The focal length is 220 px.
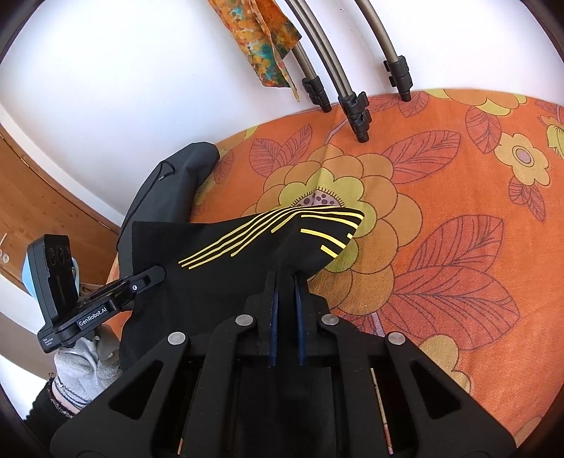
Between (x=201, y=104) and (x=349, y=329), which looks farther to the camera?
(x=201, y=104)

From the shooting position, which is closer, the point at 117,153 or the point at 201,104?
the point at 201,104

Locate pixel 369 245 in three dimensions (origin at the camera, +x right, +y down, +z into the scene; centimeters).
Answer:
(6.2, 1.6, 14.7)

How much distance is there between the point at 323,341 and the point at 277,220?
0.312ft

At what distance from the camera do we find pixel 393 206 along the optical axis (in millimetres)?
150

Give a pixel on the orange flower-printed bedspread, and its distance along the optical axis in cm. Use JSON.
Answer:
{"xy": [440, 218], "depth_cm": 12.5}

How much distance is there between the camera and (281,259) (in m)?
0.137

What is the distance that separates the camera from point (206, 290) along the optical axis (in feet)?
0.571

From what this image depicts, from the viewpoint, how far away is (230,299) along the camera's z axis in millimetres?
159

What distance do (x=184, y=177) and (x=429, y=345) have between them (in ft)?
1.126

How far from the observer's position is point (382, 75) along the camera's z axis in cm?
20.0

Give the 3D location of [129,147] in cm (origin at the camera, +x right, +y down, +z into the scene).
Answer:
(-44.5, -21.8, 48.9)

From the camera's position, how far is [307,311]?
8.5cm

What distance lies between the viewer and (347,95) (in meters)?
0.160

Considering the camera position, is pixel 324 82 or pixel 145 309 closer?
pixel 145 309

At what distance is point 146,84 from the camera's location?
28.5cm

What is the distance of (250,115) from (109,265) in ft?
5.015

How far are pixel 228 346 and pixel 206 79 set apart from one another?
13.82 inches
